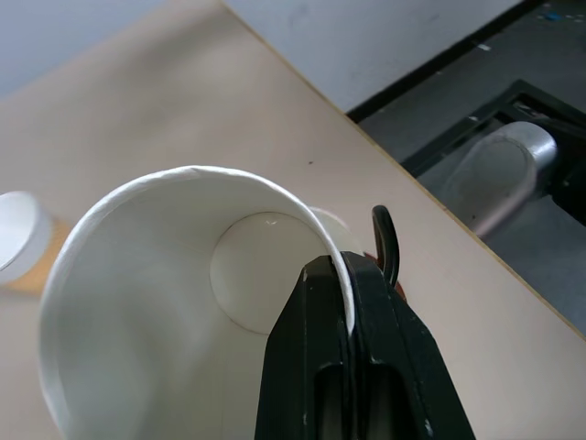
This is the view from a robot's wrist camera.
camera to the surface at [229, 61] distance pls
Report lengths in cm. No need to be exact.

41 cm

Range to the surface at [171, 361]? Report lengths in cm. No need to be exact.

12 cm

Along the viewing direction, how far away is the surface at [499, 308]? Report lengths in cm. No need to be exact.

24 cm

What is the depth value of the surface at [82, 374]? Report lengths in cm. No need to be exact.

8 cm

I'm wondering how far the surface at [229, 61] is from the surface at [499, 308]. Report lengths in cm. No need to be exact.

36 cm

Let me know the depth of the surface at [388, 103]. Report lengths in cm. No need to be exact.

107 cm

what depth is the surface at [352, 390] at
Report lengths in cm. No need to be exact.

6 cm

Find the depth of the surface at [379, 315]. Report lengths in cm. No need to be exact.

7 cm

